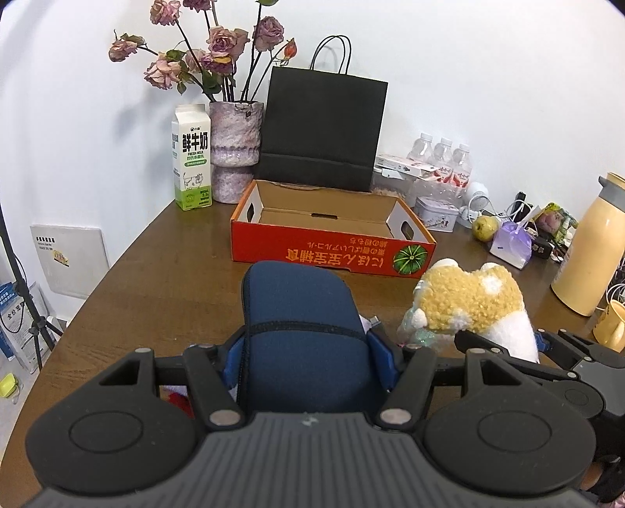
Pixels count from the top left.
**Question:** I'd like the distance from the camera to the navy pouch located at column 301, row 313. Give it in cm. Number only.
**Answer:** 13.6

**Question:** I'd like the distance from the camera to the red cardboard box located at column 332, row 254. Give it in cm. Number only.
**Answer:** 44.5

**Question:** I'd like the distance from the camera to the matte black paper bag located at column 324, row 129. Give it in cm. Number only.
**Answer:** 58.1

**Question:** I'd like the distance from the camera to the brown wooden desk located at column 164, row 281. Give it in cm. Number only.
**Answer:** 38.5

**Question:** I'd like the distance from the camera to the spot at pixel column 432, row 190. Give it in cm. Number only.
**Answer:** 71.9

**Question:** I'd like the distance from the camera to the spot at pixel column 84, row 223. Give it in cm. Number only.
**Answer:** 77.1

